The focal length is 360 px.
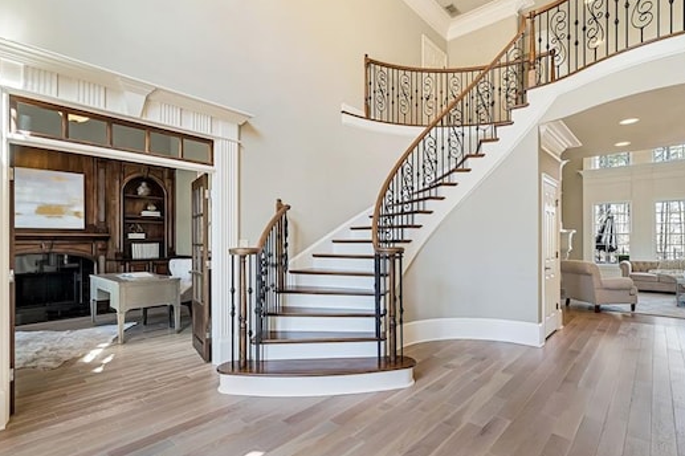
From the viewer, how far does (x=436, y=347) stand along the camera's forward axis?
4.17 meters

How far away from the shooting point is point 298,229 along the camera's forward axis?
15.1 feet

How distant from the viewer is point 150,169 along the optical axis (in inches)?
309

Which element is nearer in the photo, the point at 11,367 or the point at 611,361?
the point at 11,367

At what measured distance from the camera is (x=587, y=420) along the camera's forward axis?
2387 mm

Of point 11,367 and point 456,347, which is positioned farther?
point 456,347

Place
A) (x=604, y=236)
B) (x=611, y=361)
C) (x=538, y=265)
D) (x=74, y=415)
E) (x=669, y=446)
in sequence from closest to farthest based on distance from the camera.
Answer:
(x=669, y=446), (x=74, y=415), (x=611, y=361), (x=538, y=265), (x=604, y=236)

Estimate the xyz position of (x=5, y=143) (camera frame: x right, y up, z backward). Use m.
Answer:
(-2.39, 0.60, -2.75)

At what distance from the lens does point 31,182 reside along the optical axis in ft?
20.9

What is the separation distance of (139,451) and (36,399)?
4.91 ft

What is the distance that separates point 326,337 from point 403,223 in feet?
6.81

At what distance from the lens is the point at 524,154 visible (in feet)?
14.4

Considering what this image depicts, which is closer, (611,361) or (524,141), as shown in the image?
(611,361)

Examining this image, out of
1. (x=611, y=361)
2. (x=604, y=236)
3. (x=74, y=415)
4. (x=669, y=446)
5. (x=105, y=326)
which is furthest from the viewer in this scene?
(x=604, y=236)

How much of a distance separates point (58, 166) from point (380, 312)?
652 cm

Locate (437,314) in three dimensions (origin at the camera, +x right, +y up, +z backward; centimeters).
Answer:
(127, -115, -460)

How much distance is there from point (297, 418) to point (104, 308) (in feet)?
19.9

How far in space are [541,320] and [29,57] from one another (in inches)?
215

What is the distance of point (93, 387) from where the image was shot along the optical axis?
10.9ft

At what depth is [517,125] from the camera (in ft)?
14.7

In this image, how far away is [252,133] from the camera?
4.10 m

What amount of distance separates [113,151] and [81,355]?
2578 millimetres

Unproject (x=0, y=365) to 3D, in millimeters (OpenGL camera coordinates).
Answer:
(-2402, -975, -2671)
